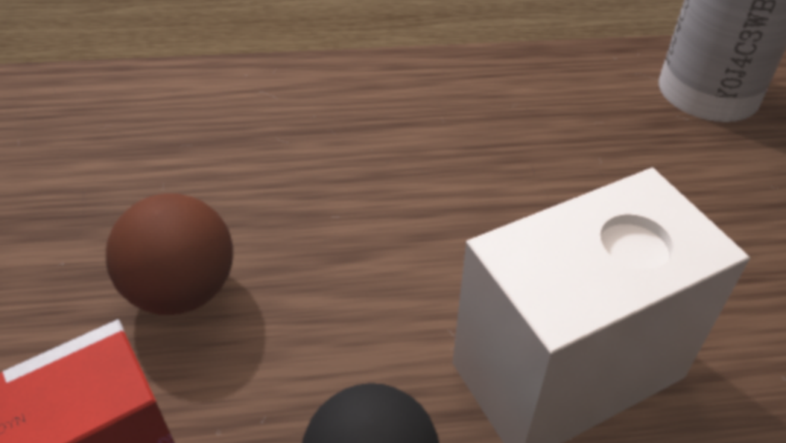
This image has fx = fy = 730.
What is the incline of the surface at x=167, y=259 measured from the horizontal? 48 deg
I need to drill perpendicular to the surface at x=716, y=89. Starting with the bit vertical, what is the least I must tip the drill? 90 deg
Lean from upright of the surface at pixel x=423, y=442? 40 deg
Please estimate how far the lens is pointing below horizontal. 47 deg
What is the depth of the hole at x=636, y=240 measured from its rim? 0.5 centimeters
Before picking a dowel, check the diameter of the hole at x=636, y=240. 2.2 centimeters
